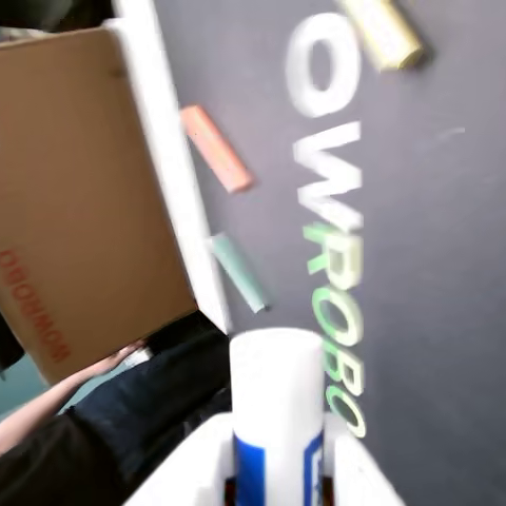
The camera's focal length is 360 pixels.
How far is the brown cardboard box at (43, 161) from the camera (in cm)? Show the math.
Physical size ≈ 39.2 cm
Endpoints: (9, 44), (102, 357)
Size in pixels = sqrt((102 - 9)^2 + (357 - 44)^2) = 327 px
Depth = focal length * physical size / size in pixels = 360 * 39.2 / 327 = 43.2 cm
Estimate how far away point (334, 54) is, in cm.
14.6
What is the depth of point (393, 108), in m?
0.134
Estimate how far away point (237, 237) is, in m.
0.294
